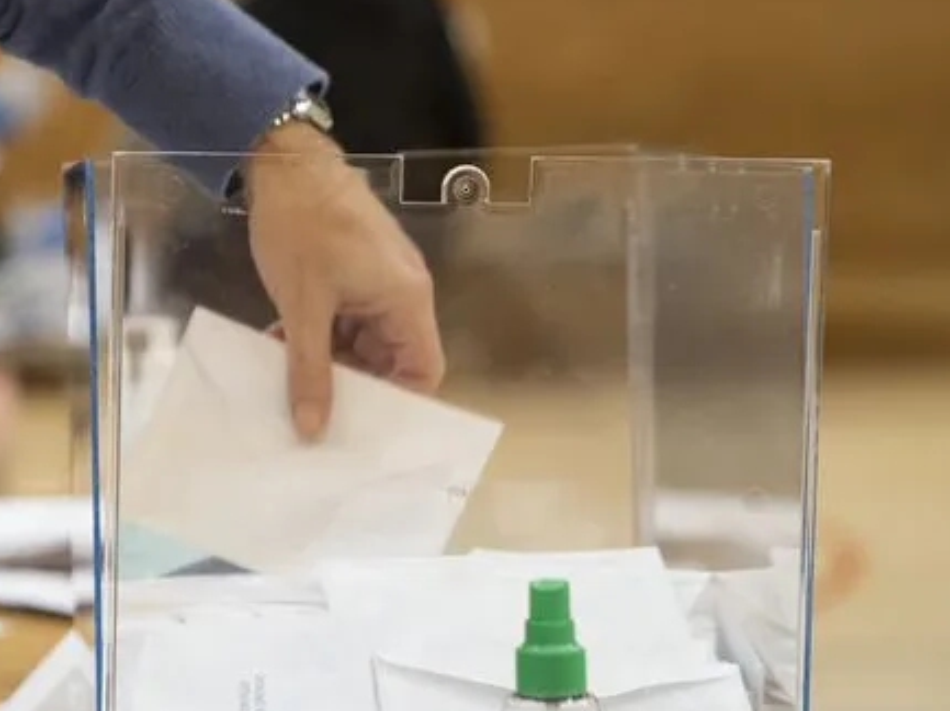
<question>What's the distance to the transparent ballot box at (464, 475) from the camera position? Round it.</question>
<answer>Estimated at 204 cm.</answer>
